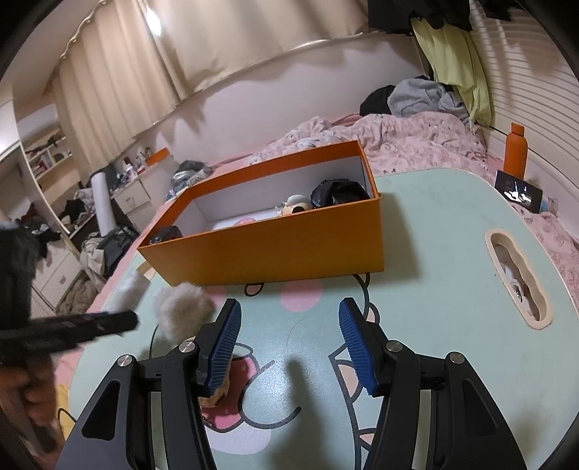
Operator: From this vantage point, how far off is point 346,97 in centimeters? Reply in plain English.
Robot: Relative to the camera, point 346,97 sits at a depth of 108.4 cm.
Operator: depth check: point 418,156 vs point 216,165, which is farther
Reply in plain English.
Robot: Of point 418,156 and point 216,165, the more remote from the camera is point 216,165.
Operator: Give me the depth of point 185,201. Give it in centimeters. Reply in plain English.
Robot: The range from the camera to point 185,201 is 29.4 cm.
Operator: Identify whichever of point 416,187 and point 250,69 lies farther from the camera. Reply in plain English.
Robot: When point 416,187 and point 250,69 are compared by camera distance, the farther is point 250,69.
